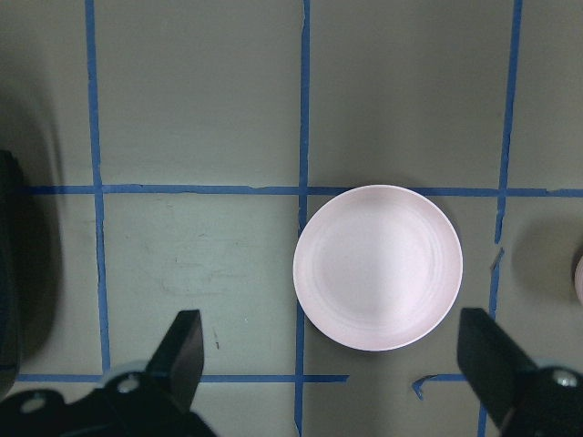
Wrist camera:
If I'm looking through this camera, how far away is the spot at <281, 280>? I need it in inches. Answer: It's 20.5in away.
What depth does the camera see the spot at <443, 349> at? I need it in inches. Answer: The depth is 21.2in.
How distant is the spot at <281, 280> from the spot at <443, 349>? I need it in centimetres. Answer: Approximately 22.4cm.
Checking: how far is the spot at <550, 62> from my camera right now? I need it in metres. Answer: Looks like 0.496m.
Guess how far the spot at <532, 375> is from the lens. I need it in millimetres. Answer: Roughly 107mm.
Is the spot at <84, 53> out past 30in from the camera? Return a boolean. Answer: False
